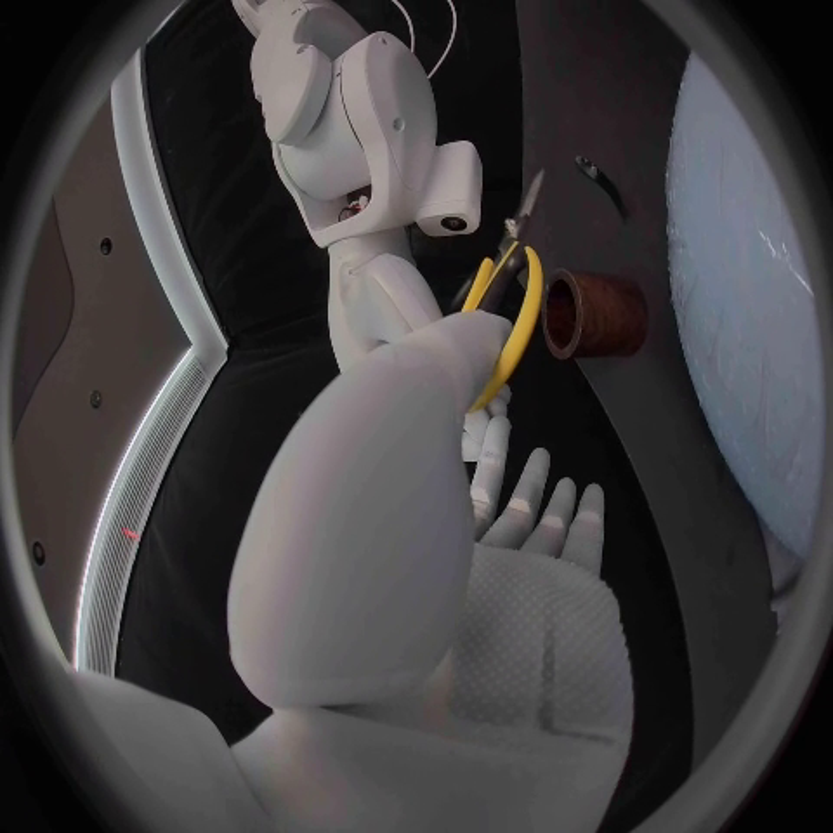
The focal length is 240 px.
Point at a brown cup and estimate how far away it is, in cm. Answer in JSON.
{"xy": [582, 313], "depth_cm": 18.8}
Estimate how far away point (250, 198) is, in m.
0.750
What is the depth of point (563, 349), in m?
0.228
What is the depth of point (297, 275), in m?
1.008
